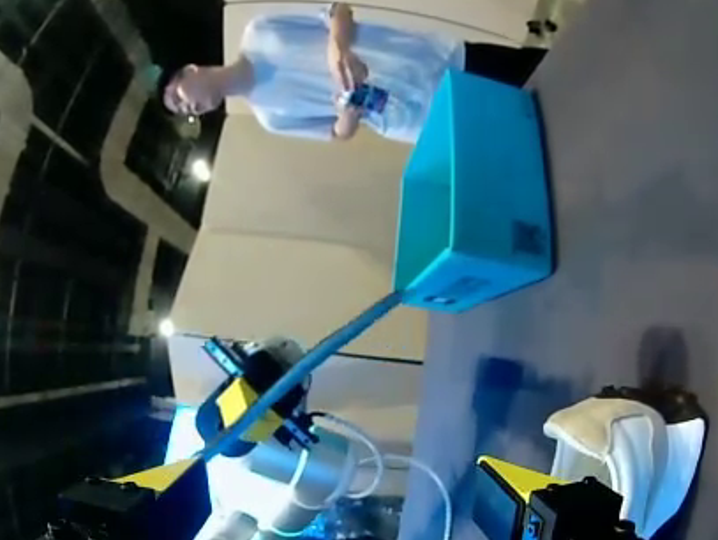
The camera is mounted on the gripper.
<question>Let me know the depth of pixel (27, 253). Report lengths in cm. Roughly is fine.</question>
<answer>I'd estimate 260 cm.</answer>
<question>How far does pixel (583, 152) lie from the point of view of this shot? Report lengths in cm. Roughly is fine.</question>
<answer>Depth: 37 cm.</answer>
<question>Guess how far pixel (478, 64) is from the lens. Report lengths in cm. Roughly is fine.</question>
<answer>Pixel (478, 64) sits about 99 cm away.</answer>
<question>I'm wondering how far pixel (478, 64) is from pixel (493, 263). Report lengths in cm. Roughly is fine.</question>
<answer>Roughly 88 cm.</answer>
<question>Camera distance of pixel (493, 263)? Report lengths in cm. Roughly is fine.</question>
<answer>The camera is 43 cm from pixel (493, 263).</answer>
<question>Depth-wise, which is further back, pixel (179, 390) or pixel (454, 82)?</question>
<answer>The more distant is pixel (179, 390).</answer>
